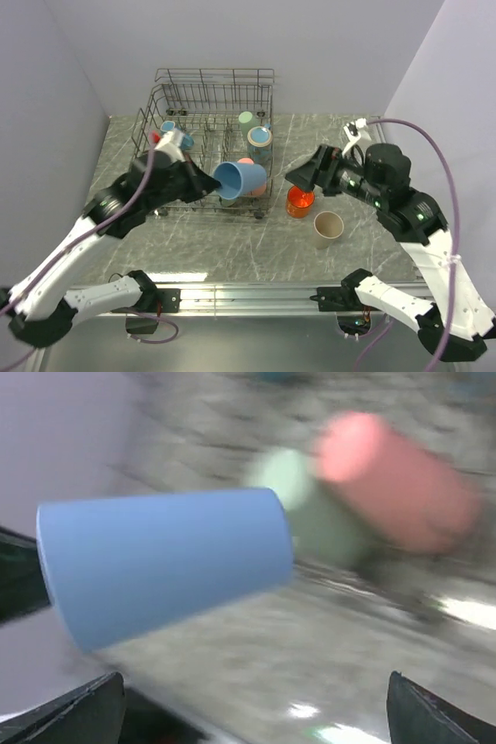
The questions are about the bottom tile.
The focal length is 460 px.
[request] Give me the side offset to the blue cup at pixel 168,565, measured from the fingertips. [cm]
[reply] Left by 4.8 cm
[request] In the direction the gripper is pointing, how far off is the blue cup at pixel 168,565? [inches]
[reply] 3.8 in
